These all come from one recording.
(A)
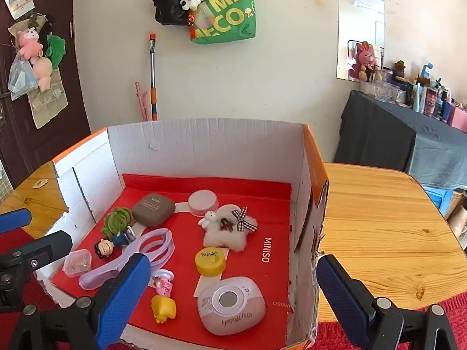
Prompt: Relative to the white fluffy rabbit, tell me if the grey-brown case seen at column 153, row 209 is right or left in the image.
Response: Left.

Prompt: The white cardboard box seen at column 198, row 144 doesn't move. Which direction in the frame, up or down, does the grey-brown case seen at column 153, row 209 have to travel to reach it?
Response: Up.

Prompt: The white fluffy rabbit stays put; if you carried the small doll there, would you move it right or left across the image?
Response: Right.

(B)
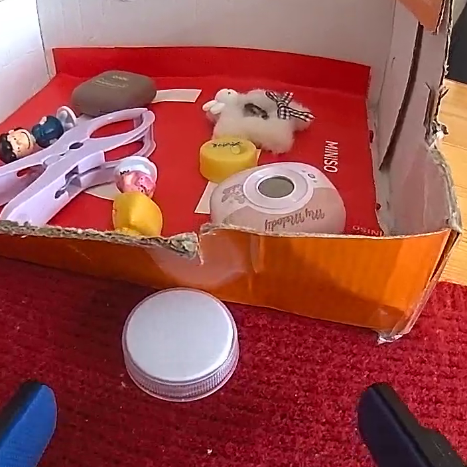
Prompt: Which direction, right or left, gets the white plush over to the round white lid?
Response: Left.

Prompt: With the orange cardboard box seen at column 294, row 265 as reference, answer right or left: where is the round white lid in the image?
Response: Left.

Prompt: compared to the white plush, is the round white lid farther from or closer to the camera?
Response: Closer.

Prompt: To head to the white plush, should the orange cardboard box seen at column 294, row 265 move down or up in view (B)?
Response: Up.

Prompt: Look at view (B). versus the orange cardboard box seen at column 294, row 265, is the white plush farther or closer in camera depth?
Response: Farther.

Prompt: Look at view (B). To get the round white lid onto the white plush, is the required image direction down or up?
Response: Up.

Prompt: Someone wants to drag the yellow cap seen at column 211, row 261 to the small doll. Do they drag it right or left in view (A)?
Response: Left.

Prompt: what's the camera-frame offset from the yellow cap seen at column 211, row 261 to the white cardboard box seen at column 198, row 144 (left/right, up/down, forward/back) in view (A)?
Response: Left by 2 cm, up by 13 cm, forward by 7 cm.

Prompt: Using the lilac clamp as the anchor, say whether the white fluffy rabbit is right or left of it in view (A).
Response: Right.

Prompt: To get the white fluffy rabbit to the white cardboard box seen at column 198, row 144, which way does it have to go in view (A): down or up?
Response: Up.

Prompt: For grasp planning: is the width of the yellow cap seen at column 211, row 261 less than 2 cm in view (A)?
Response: Nope.

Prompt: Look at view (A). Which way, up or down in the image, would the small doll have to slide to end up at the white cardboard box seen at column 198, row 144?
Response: Up.

